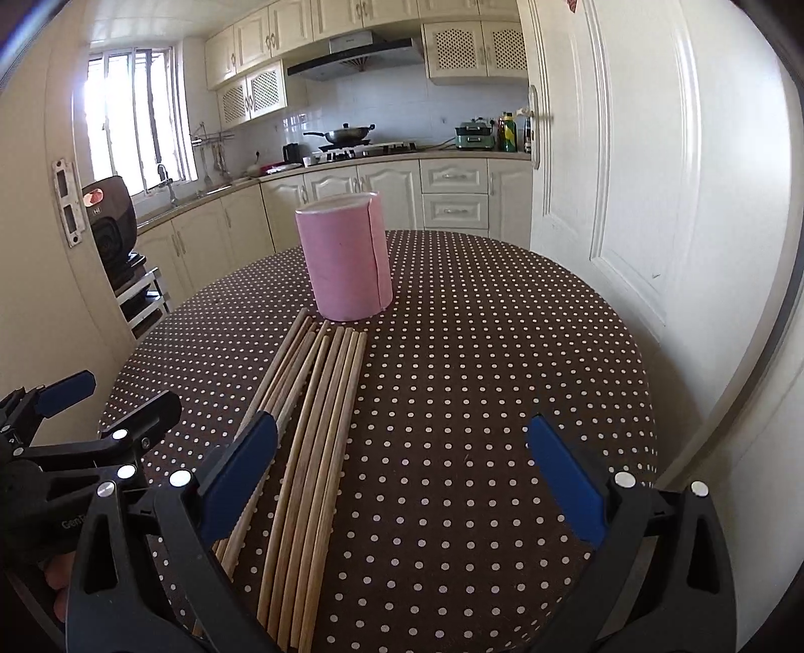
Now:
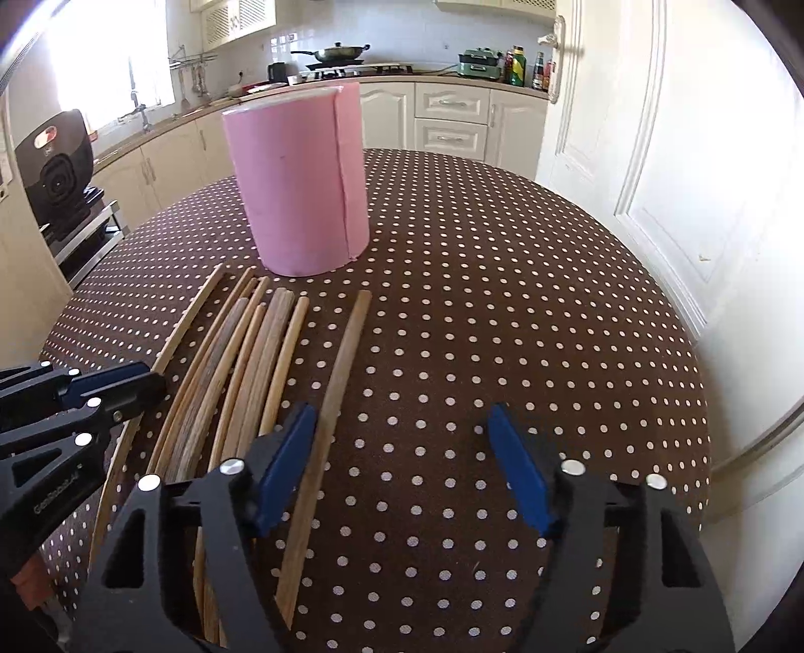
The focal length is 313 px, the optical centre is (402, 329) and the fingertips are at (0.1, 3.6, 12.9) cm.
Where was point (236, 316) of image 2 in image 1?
[306, 346]
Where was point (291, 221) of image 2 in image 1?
[345, 284]
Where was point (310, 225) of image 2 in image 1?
[357, 286]
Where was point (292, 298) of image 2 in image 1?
[355, 332]
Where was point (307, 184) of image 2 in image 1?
[355, 260]
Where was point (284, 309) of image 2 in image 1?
[349, 340]
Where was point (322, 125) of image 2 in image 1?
[362, 224]
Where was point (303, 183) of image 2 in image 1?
[353, 259]
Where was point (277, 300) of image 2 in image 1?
[341, 334]
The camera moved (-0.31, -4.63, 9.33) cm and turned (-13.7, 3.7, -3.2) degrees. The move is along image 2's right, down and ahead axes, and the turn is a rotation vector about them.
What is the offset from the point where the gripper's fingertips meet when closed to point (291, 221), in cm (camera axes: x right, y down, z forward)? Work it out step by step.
In image 1: (345, 284)
Lens distortion: too large to triangulate
Depth by eye ≈ 15.8 cm
Right of the camera ≈ -6.1 cm
Down from the camera ≈ -6.0 cm
From the fingertips = (right, down, depth) − fingertips = (-6.1, -6.0, 15.8) − (0.1, 3.6, 12.9) = (-6.2, -9.6, 2.9) cm
Would the fingertips close on that exact spot? no
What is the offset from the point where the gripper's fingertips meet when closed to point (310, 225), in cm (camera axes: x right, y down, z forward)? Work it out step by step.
In image 1: (357, 286)
Lens distortion: too large to triangulate
Depth by eye ≈ 16.2 cm
Right of the camera ≈ -5.1 cm
Down from the camera ≈ -5.8 cm
From the fingertips = (right, down, depth) − fingertips = (-5.1, -5.8, 16.2) − (0.1, 3.6, 12.9) = (-5.2, -9.4, 3.3) cm
Would the fingertips close on that exact spot? no
